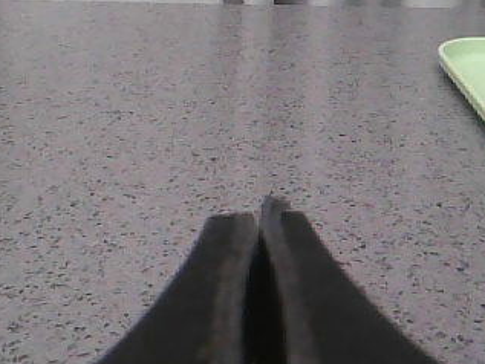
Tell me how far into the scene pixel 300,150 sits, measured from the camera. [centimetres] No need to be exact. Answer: 37 centimetres
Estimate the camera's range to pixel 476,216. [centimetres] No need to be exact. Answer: 32 centimetres
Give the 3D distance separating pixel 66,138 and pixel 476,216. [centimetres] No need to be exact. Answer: 20 centimetres
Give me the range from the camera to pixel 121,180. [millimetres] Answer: 343 millimetres
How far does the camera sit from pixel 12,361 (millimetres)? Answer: 240 millimetres
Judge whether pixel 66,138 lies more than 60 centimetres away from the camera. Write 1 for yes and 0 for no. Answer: 0
